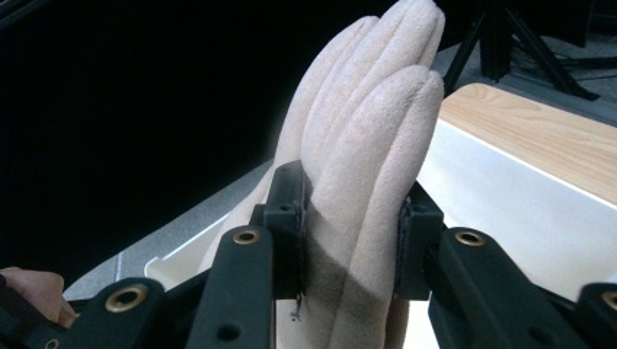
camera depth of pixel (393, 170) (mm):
78
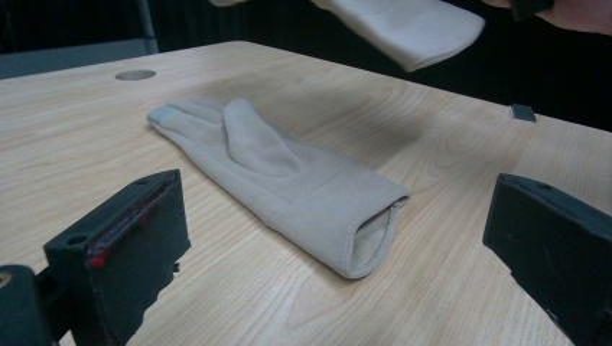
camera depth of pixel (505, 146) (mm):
287
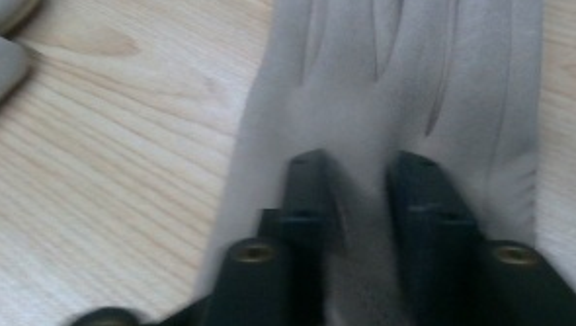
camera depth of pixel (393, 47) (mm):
104
